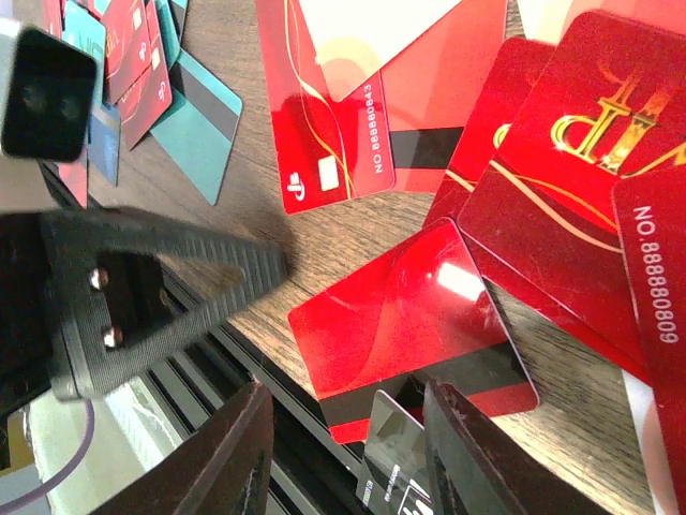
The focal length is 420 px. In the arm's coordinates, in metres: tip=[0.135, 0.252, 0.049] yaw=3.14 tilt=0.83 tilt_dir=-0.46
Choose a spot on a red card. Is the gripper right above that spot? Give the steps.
Red card: at (415, 311)
Where the gripper would land: (438, 366)
Offset right in the image ≈ -0.008 m
Offset up in the image ≈ 0.015 m
Image right, in the arm's axes = (cos(yaw), sin(yaw)) = (cos(3.14), sin(3.14)) = (-1.000, 0.002)
Image up, in the arm's axes = (-sin(yaw), cos(yaw)) = (-0.002, -1.000)
Move = offset right × image right + offset up × image up = -0.008 × (-1.000, 0.002) + 0.015 × (-0.002, -1.000) = (0.008, -0.015) m
Target = tip + move = (0.135, 0.252) + (0.008, -0.015) = (0.143, 0.237) m
Distance to move = √(0.008² + (-0.015)²) = 0.017 m
Lined up (within 0.02 m)? 0.017 < 0.02, so yes
